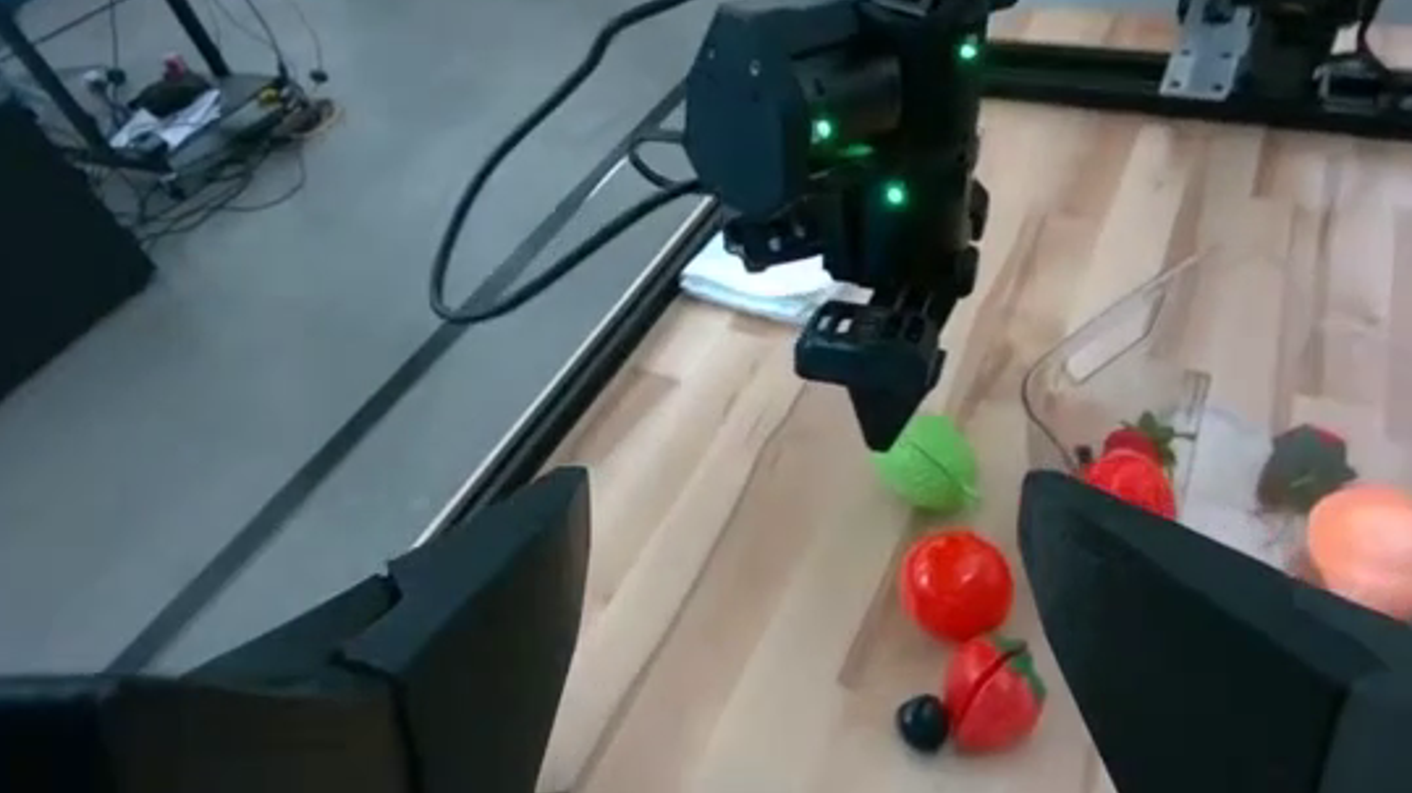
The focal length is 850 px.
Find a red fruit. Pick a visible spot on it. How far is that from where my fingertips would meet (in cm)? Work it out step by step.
Where the fingertips would meet: pixel (809, 505), depth ≈ 11.0 cm
Red fruit: pixel (952, 574), depth ≈ 40.3 cm
Ahead = object depth - fingertip depth = 40.3 - 11.0 = 29.3 cm
Right of the fingertips ≈ 9.5 cm
Down from the fingertips ≈ 8.5 cm
Straight-line distance = sqrt(ahead^2 + right^2 + down^2) = sqrt(29.3^2 + 9.5^2 + 8.5^2) = 32.0 cm
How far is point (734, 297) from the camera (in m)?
0.616
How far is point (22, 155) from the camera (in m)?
2.006
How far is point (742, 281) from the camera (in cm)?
62.1
